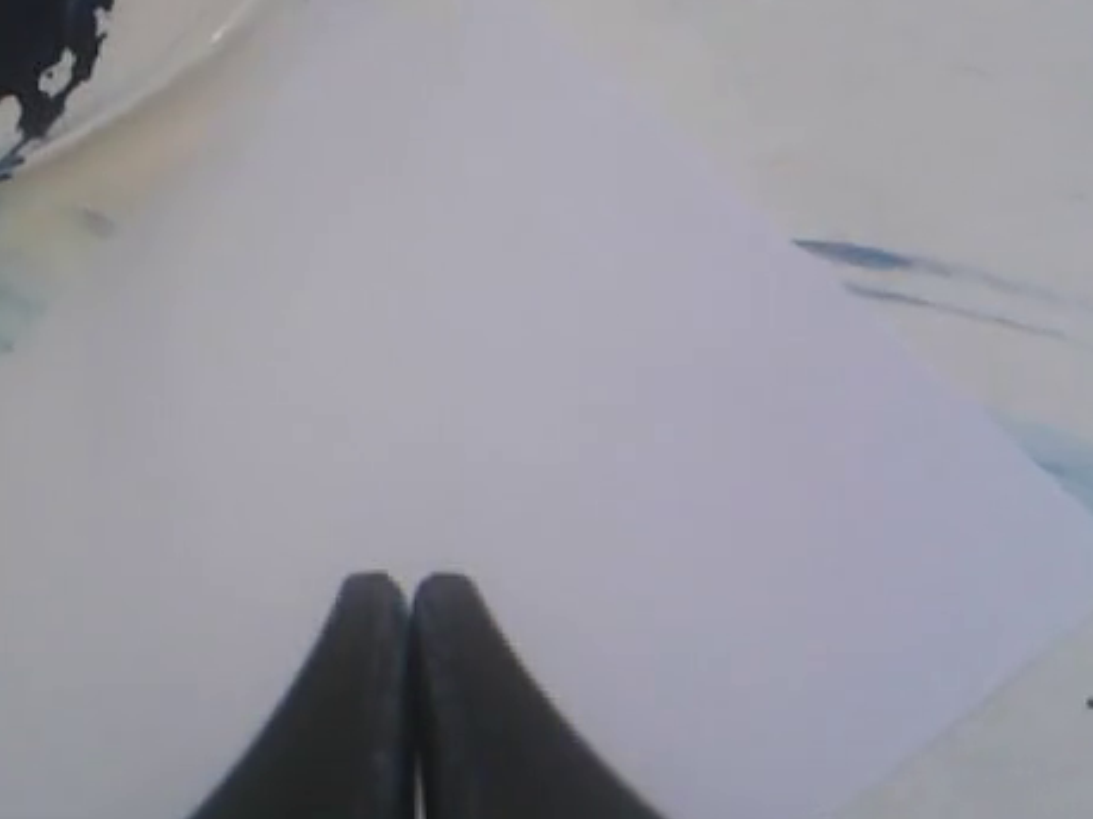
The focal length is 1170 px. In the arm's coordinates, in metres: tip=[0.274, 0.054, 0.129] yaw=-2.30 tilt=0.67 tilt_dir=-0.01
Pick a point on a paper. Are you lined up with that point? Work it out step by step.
Paper: at (579, 289)
Where the gripper would land, going straight down: (663, 601)
Gap right in the image ≈ -0.016 m
Gap up in the image ≈ 0.061 m
Image right, in the arm's axes = (cos(yaw), sin(yaw)) = (cos(-2.30), sin(-2.30)) = (-0.666, -0.746)
Image up, in the arm's axes = (-sin(yaw), cos(yaw)) = (0.746, -0.666)
Move = gap right · image right + gap up · image up = -0.016 · (-0.666, -0.746) + 0.061 · (0.746, -0.666) = (0.056, -0.029) m
Goal = tip + move = (0.274, 0.054) + (0.056, -0.029) = (0.330, 0.025) m
Length of the move = √(0.056² + (-0.029)²) = 0.063 m
Lined up (within 0.02 m)? 0.063 ≥ 0.02, so no
